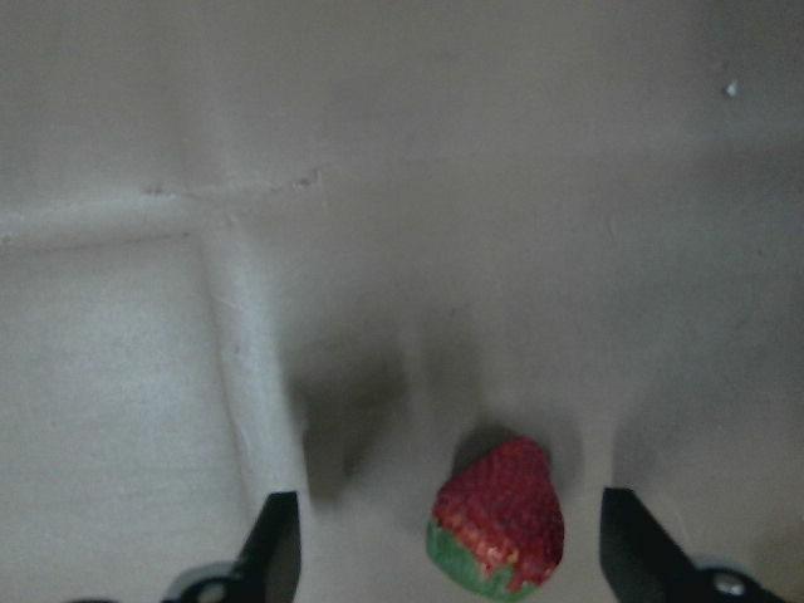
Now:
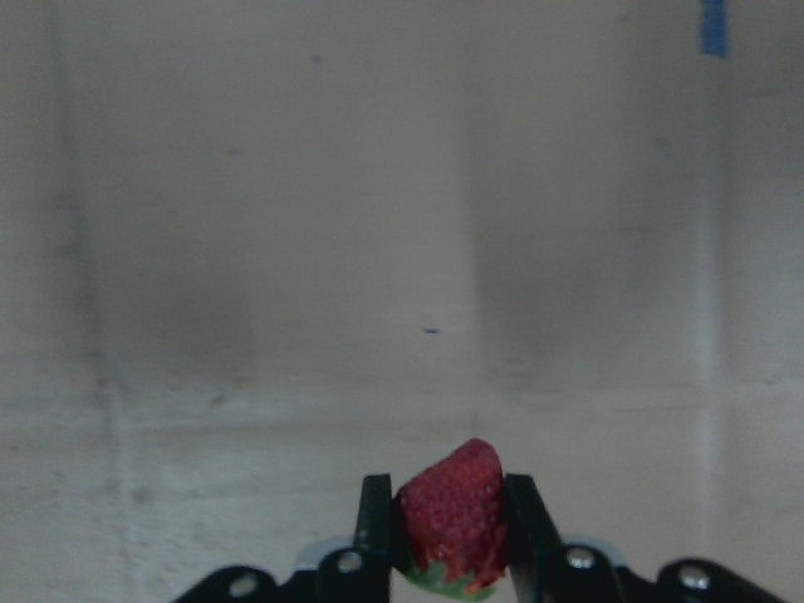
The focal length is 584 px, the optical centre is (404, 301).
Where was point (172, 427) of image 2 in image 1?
out of view
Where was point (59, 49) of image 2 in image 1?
out of view
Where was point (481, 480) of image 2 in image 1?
moved
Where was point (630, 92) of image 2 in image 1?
out of view
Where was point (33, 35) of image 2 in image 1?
out of view
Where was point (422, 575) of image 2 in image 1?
moved
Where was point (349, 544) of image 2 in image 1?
on the gripper
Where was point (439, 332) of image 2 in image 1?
out of view
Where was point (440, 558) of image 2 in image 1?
moved
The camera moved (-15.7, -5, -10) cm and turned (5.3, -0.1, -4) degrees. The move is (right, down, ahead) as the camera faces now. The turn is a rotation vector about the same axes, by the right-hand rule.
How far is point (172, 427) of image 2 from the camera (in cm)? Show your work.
Same point in image 1: out of view, so can't triangulate
Depth ~ 24.2 cm
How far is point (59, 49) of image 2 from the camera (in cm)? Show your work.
Same point in image 1: out of view, so can't triangulate
Depth ~ 22.2 cm
